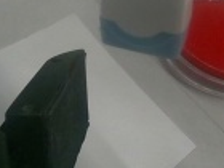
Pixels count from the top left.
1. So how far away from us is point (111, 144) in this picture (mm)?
166
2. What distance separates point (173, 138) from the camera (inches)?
6.7
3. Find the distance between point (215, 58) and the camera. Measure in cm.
19.1
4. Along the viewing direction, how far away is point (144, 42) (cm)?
9.0
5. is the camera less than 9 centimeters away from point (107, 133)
Nope
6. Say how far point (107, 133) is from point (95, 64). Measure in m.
0.042
